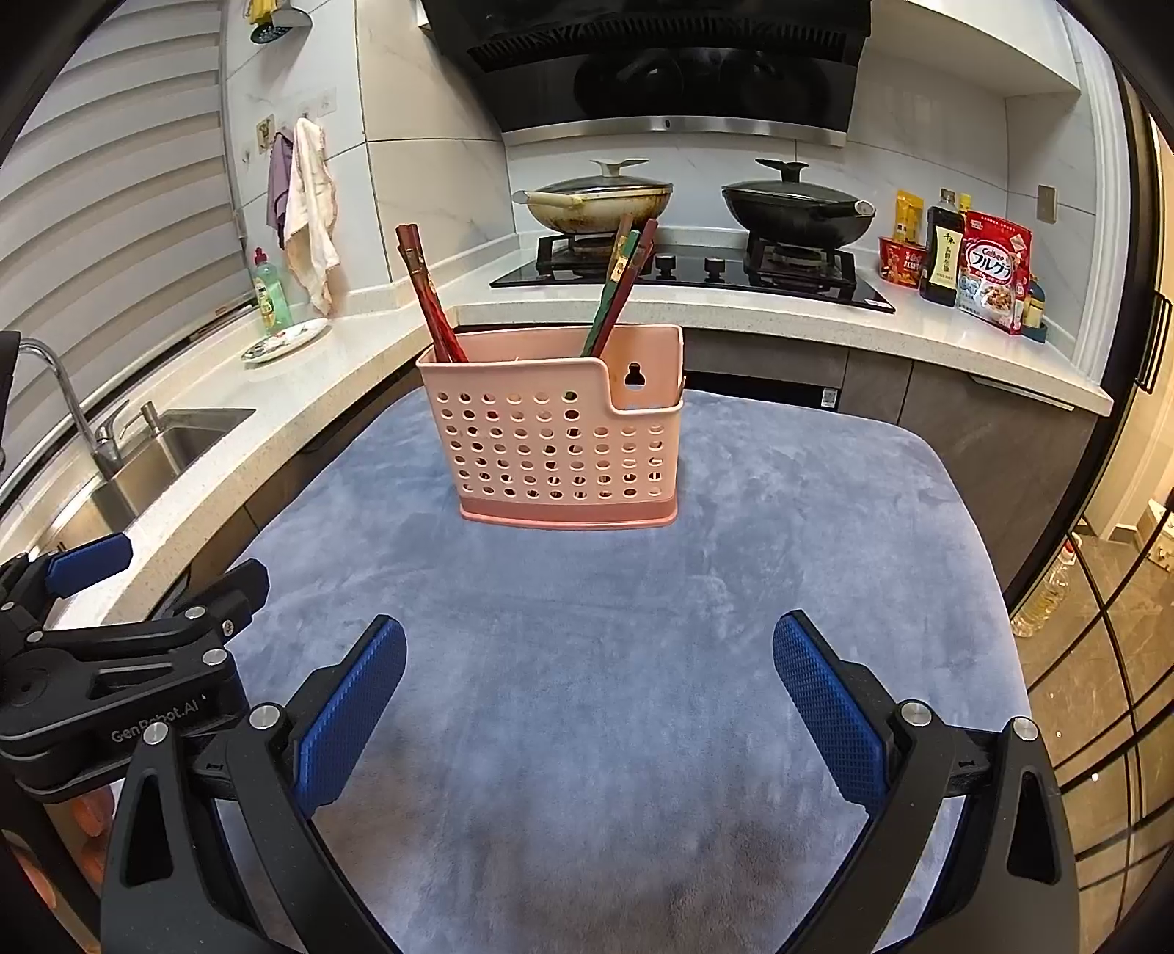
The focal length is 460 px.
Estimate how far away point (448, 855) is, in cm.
17.9
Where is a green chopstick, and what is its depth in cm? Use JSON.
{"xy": [633, 236], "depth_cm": 27.1}
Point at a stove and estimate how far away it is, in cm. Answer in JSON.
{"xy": [569, 260], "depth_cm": 88.3}
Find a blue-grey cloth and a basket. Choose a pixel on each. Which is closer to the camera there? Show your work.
Blue-grey cloth: pixel (593, 763), depth ≈ 22.3 cm
Basket: pixel (556, 442), depth ≈ 32.0 cm
Comparison: 22.3 < 32.0
Answer: blue-grey cloth
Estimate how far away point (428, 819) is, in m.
0.195
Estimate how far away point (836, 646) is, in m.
0.262
